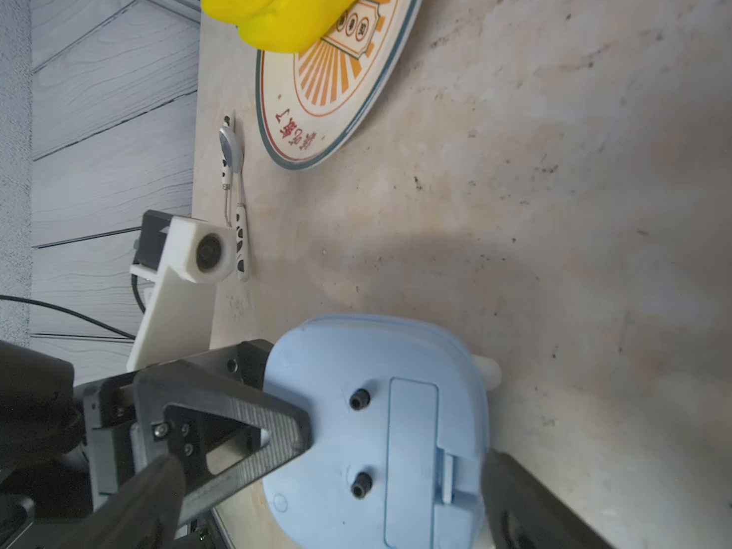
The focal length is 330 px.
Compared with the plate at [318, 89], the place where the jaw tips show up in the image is lower.
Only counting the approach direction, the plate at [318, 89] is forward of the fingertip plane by 20.5 cm.
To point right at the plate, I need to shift 1.4 cm to the left and 8.8 cm up.
